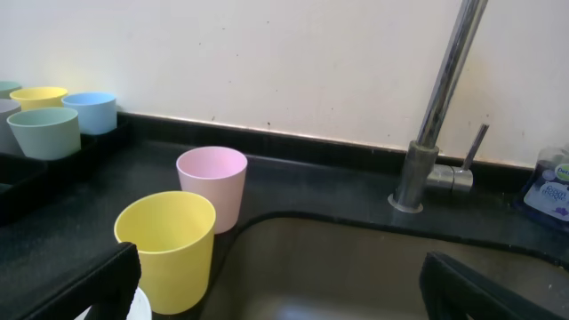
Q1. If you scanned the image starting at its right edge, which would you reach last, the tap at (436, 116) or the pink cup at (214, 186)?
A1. the pink cup

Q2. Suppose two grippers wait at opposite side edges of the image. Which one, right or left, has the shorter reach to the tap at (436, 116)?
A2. right

